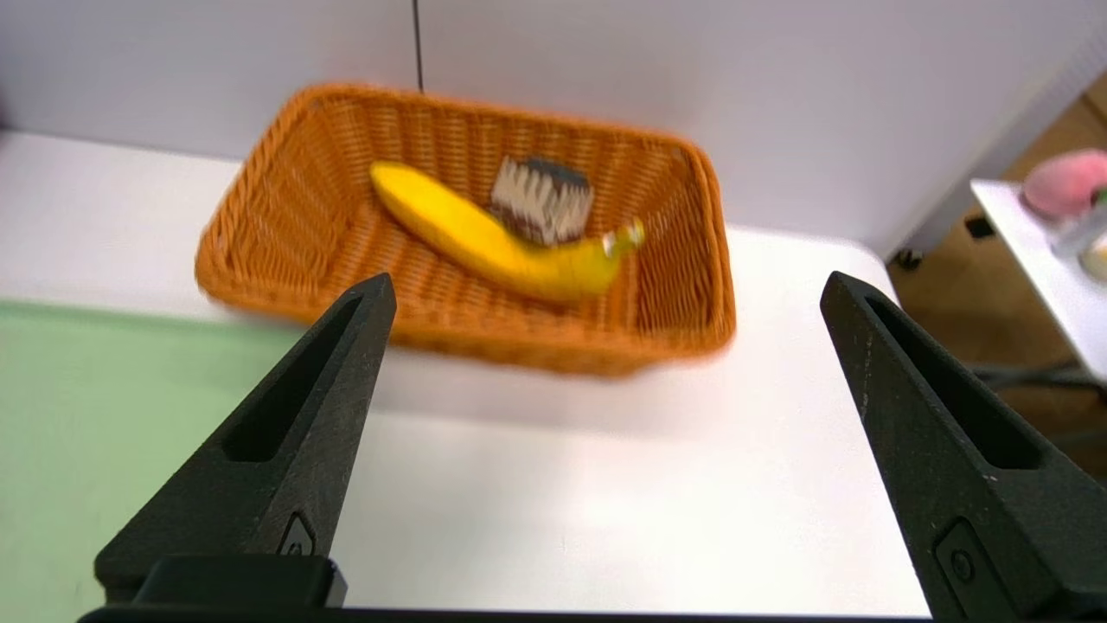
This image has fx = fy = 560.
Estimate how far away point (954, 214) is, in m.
1.496
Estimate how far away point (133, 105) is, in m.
0.423
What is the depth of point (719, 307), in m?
0.319
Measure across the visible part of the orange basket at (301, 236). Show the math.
True size ≈ 29.7 cm
Edge pixels: (229, 190), (729, 272)
Size in pixels = √((729 − 229)² + (272 − 190)²) = 507 px
